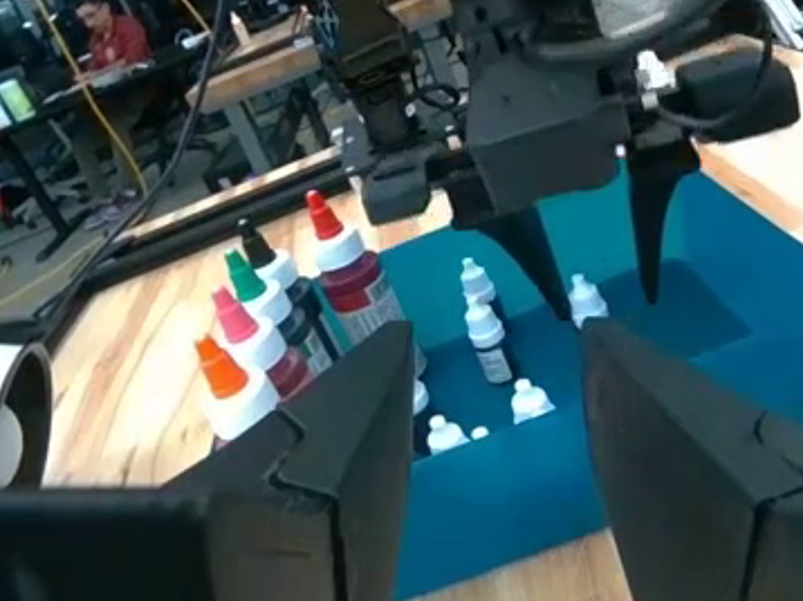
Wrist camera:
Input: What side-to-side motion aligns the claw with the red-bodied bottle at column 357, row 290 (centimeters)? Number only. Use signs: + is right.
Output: -5.3
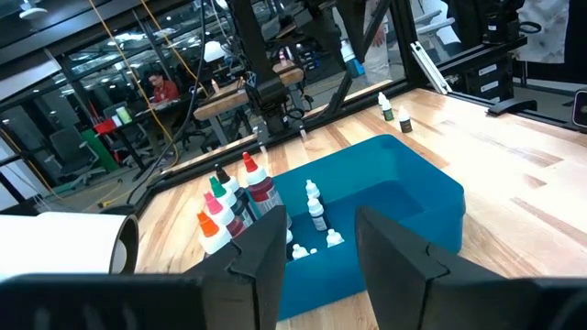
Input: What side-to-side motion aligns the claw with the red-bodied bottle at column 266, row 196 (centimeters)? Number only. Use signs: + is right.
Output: -4.9
